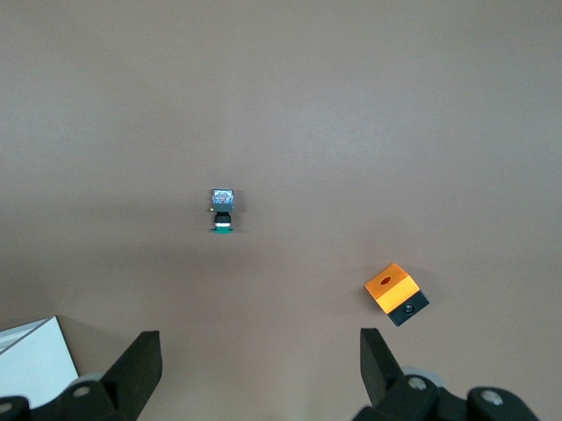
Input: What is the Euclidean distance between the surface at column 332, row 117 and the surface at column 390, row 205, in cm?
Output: Roughly 19.4 centimetres.
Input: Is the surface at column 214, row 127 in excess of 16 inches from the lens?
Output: yes
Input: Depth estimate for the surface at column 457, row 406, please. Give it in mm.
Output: Estimated at 100 millimetres.
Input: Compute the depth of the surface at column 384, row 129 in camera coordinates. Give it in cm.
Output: About 60.8 centimetres from the camera.
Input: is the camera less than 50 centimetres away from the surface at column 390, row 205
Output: no
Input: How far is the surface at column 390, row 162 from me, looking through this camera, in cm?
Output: Depth: 61.8 centimetres.
